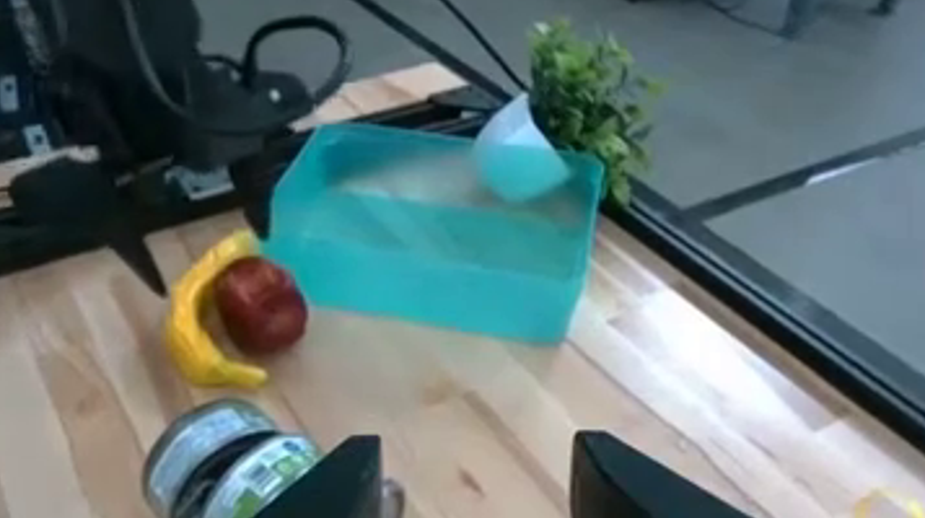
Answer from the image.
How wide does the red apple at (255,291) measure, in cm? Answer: I'd put it at 5.9 cm.
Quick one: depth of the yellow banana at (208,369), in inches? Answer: It's about 23.0 in away.
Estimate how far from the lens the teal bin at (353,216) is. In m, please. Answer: Depth: 0.763 m.
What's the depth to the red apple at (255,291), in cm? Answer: The red apple at (255,291) sits about 59.6 cm away.
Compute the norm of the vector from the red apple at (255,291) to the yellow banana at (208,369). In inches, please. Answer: It comes to 2.5 in.
